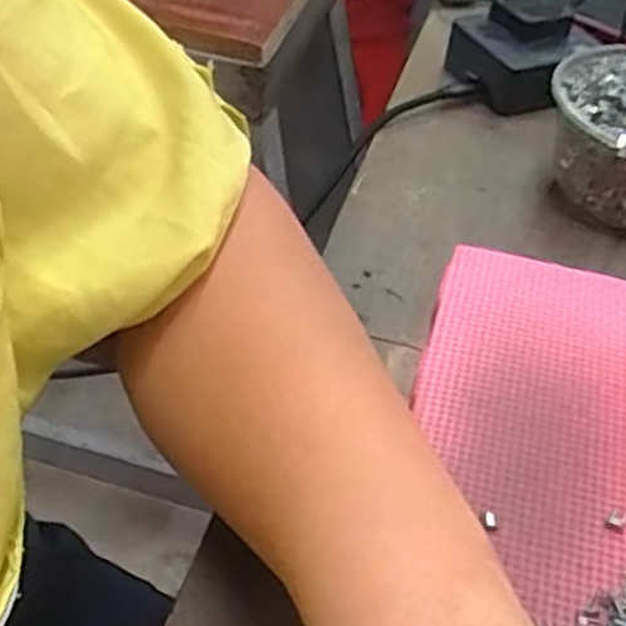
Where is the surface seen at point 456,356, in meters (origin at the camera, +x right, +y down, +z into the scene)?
(0.061, 0.019, 0.359)

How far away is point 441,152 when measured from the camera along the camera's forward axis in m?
0.502

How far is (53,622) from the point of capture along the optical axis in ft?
1.499

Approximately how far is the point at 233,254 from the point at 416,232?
0.601 ft

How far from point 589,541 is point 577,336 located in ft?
0.335

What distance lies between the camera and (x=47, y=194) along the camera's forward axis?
257mm

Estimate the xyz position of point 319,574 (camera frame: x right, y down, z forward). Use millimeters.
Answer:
(2, 61, 192)

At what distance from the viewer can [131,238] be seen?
268 mm

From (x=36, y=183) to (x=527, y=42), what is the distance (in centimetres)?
37.7

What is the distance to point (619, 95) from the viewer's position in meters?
0.435

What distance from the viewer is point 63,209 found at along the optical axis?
26.3cm

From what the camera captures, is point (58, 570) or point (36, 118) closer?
point (36, 118)

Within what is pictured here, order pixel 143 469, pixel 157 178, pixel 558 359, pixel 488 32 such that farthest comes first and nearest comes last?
pixel 143 469
pixel 488 32
pixel 558 359
pixel 157 178

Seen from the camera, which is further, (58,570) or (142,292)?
(58,570)

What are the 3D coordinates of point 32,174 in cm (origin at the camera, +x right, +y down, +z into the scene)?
(-8.2, -4.0, 25.1)

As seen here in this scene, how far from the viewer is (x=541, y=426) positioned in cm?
33.1

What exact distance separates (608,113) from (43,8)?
0.930 feet

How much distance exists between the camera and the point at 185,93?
0.282 metres

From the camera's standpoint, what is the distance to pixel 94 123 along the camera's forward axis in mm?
260

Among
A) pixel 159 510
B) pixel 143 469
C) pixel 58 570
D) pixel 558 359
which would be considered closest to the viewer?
pixel 558 359

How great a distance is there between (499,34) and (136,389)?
14.07 inches

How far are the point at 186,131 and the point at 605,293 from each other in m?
0.215

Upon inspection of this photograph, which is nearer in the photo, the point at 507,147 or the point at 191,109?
the point at 191,109
